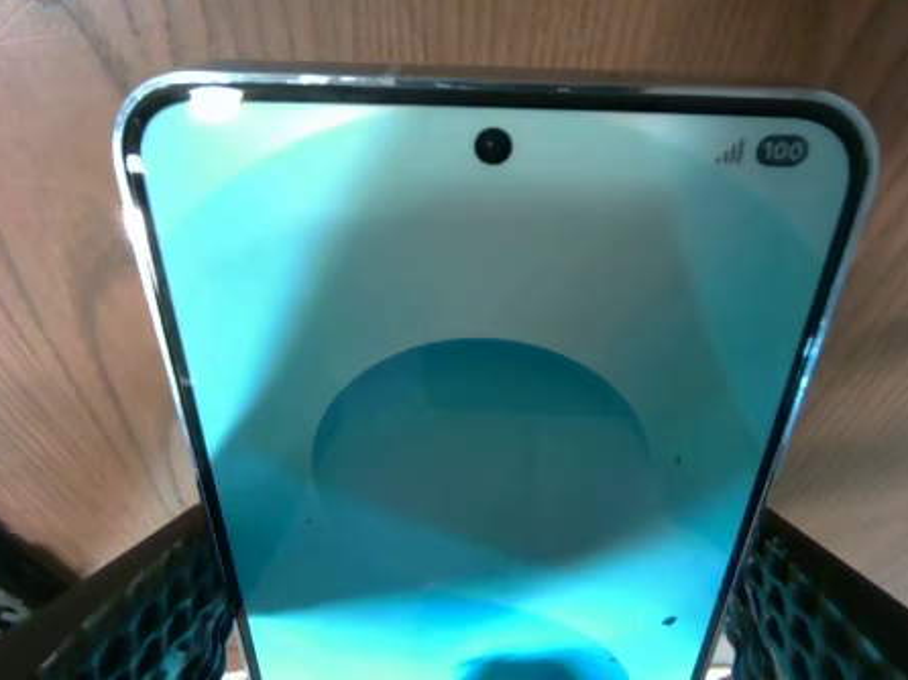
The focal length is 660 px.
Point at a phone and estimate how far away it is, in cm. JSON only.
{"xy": [495, 275], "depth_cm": 6.8}
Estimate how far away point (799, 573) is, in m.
0.07
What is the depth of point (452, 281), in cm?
6.8
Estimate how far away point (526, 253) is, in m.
0.07
